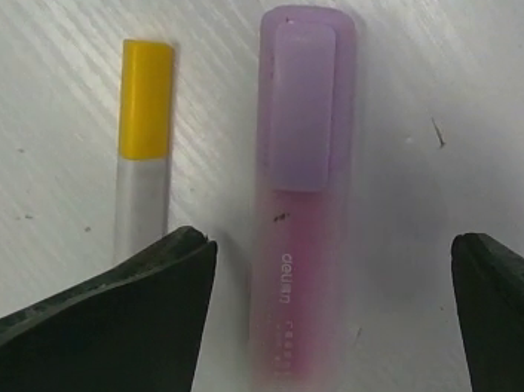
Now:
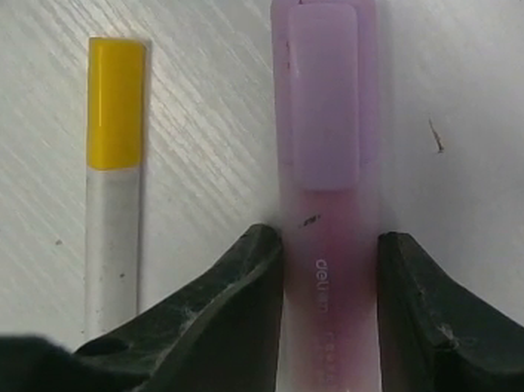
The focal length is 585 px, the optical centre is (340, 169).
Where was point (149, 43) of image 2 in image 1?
[177, 46]
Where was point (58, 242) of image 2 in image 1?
[88, 229]
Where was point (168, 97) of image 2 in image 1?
[193, 95]
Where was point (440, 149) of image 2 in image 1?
[441, 144]
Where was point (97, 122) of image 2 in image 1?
[129, 116]
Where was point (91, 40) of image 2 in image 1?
[125, 42]
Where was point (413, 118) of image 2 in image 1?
[417, 115]
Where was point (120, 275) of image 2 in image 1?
hidden
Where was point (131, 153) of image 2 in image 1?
[159, 146]
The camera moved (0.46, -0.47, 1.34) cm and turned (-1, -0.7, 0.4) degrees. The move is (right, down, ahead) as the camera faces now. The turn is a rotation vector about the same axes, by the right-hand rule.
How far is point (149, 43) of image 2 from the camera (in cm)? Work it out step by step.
In image 1: (177, 46)
Lens distortion: small
Without the rotation = (177, 46) rotated by (1, 0.7, -0.4) degrees = (183, 37)
Parallax in x = 183 - 149 = 34 px
Pixels from centre = 183 - 340 = -157 px
Depth = (focal length * move right - pixels from centre * move ahead) / parallax = (585 * 0.46 - (-157) * 1.34) / 34 = (269.1 - (-210.38)) / 34 = 479.48 / 34 = 14.1 cm
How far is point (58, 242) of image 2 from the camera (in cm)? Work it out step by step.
In image 1: (88, 229)
Lens distortion: small
Without the rotation = (88, 229) rotated by (1, 0.7, -0.4) degrees = (97, 220)
Parallax in x = 97 - 58 = 39 px
Pixels from centre = 97 - 340 = -243 px
Depth = (focal length * move right - pixels from centre * move ahead) / parallax = (585 * 0.46 - (-243) * 1.34) / 39 = (269.1 - (-325.62)) / 39 = 594.72 / 39 = 15.2 cm
